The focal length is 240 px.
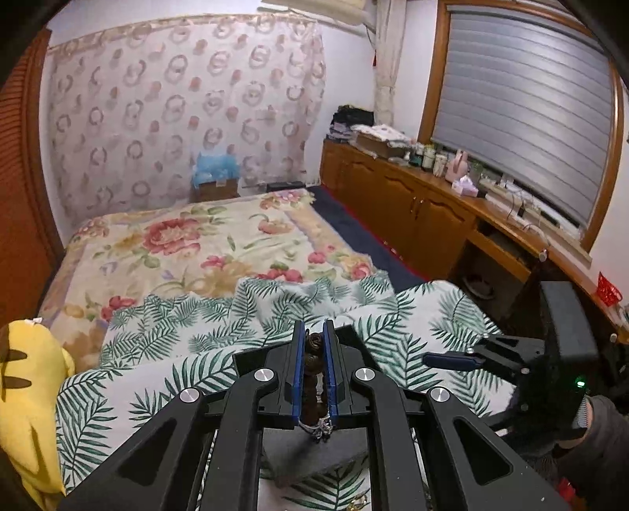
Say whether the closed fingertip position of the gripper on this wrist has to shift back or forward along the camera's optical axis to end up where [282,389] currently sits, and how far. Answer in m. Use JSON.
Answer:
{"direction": "back", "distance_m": 0.057}

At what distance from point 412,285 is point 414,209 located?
2.431 feet

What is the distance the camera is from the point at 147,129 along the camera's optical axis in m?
1.22

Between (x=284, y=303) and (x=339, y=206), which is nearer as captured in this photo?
(x=284, y=303)

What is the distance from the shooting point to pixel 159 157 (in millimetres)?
1391

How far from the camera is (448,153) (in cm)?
147.3

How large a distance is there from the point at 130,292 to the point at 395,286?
36.08 inches

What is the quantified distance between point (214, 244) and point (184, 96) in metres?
1.30

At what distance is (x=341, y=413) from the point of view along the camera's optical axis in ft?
0.21

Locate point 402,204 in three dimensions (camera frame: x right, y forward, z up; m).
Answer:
(0.573, 1.471, 0.414)

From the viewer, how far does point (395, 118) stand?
172.7 centimetres

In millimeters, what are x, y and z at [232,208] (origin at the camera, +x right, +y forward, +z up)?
(-411, 1143, 299)

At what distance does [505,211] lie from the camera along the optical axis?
115.2cm

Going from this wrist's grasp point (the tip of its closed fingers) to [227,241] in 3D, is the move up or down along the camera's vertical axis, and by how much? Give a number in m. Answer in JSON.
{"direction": "up", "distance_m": 0.143}

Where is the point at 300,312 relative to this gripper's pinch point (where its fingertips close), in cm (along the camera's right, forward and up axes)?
(-3.3, 46.5, -7.6)

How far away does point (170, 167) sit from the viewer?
1.49 meters

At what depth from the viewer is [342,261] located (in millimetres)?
906

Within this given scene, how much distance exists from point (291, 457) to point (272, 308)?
43.2cm

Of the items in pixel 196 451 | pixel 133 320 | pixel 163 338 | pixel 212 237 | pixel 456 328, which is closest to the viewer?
pixel 196 451

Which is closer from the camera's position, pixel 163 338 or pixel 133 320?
pixel 163 338

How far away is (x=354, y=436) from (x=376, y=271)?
28.61 inches

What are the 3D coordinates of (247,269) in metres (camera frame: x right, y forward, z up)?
(-0.227, 0.799, -0.006)

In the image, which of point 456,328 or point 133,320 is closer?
point 456,328

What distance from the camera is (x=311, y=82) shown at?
1579 mm

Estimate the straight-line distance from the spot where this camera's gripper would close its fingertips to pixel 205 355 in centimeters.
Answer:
18.5

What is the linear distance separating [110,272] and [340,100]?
213.6 cm

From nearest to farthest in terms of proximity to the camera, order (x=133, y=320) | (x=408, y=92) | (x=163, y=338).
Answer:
(x=163, y=338), (x=133, y=320), (x=408, y=92)
